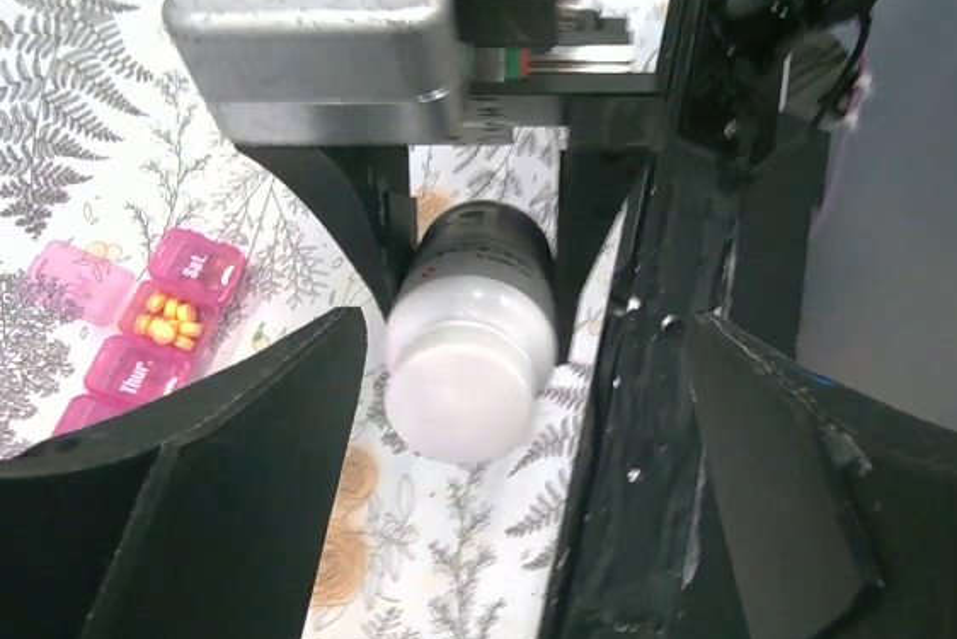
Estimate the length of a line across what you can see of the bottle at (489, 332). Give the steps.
True size ≈ 4.7 cm
Opposite edges: (387, 332), (554, 332)
Size in the image = 554 - 387 = 167 px
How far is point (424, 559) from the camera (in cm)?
33.4
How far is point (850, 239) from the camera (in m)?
0.46
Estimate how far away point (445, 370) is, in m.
0.17
